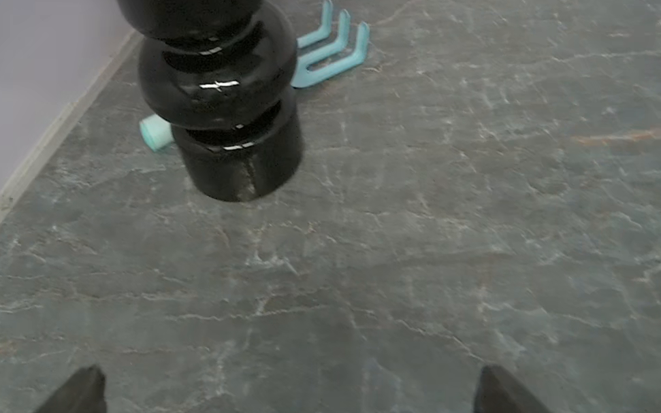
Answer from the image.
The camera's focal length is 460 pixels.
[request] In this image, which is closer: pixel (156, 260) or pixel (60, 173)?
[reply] Pixel (156, 260).
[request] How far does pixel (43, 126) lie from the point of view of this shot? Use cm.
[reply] Approx. 42.5 cm.
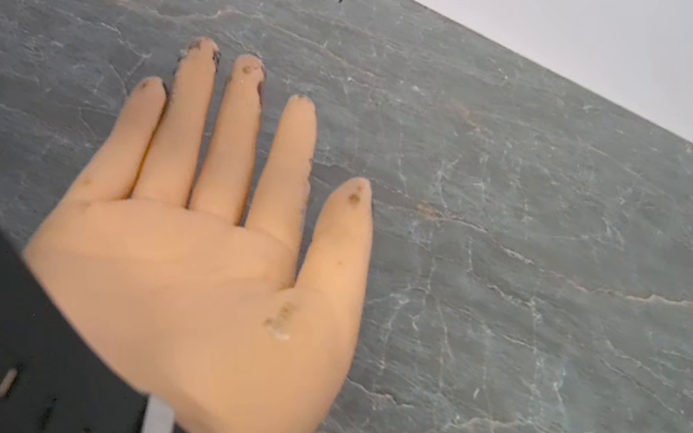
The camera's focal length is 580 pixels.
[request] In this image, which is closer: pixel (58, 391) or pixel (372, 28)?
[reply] Pixel (58, 391).
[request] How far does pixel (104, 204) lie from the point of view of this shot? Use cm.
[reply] Approx. 16.1 cm.
